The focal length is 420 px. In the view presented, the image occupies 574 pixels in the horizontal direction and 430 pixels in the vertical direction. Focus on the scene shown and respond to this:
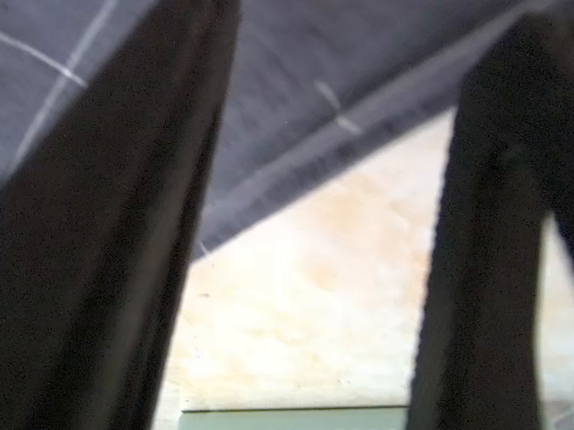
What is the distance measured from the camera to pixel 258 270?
20.4 cm

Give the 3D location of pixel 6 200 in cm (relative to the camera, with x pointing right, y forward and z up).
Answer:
(-3.6, 4.8, 0.2)

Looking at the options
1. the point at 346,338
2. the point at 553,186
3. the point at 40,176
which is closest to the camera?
the point at 40,176

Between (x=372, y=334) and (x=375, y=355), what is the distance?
0.096ft

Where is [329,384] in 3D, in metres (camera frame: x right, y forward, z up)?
(0.028, 0.318, -0.115)

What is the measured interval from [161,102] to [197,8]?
22mm

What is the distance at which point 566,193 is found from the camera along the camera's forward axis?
71mm

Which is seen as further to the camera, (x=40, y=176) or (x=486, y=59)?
(x=486, y=59)

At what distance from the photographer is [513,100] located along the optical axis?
0.271ft

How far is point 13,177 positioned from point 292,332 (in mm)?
221

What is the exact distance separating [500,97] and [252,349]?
0.225 m

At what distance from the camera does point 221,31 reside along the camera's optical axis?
0.249 ft

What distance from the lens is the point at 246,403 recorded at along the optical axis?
1.170 feet

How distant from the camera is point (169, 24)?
0.068 meters

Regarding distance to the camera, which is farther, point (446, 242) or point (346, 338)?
point (346, 338)

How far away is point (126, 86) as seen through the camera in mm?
59

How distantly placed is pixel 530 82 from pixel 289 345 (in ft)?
0.717

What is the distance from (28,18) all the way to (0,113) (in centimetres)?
3.6

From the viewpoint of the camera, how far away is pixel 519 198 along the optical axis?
0.086 m

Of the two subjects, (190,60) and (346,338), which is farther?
(346,338)

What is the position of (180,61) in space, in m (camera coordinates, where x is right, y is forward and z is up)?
(-0.017, 0.065, 0.023)

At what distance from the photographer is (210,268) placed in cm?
20.1

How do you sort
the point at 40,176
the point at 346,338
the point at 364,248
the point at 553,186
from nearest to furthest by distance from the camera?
the point at 40,176 < the point at 553,186 < the point at 364,248 < the point at 346,338
